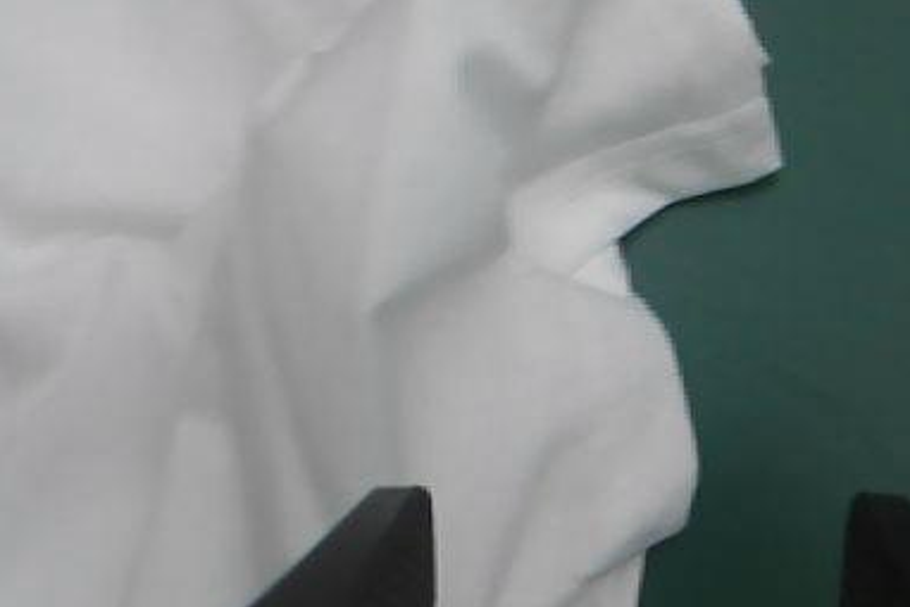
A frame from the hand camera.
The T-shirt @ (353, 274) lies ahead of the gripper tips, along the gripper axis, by 4 in.
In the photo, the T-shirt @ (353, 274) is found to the left of the gripper.
